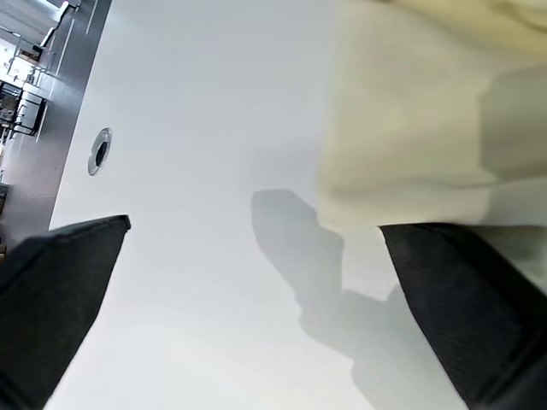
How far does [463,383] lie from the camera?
63 mm

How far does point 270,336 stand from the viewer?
12.0 centimetres

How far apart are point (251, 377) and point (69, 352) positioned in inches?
3.14

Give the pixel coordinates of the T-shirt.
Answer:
(420,111)

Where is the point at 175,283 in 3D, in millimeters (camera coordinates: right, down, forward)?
(-65, 45, 173)

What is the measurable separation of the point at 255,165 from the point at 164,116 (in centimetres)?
13.3

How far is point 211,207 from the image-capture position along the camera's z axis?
0.165m

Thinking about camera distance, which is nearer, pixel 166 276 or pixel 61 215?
pixel 166 276

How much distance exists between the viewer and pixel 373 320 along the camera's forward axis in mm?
93

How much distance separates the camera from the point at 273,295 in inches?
4.83

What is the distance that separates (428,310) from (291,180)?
0.079m

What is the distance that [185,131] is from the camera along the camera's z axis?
0.203 m

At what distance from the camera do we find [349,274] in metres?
0.101

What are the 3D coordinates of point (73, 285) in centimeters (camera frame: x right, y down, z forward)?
(-5.3, 1.9, 6.9)

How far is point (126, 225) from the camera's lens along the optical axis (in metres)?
0.098

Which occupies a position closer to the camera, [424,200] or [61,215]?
[424,200]

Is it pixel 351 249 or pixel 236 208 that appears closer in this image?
pixel 351 249
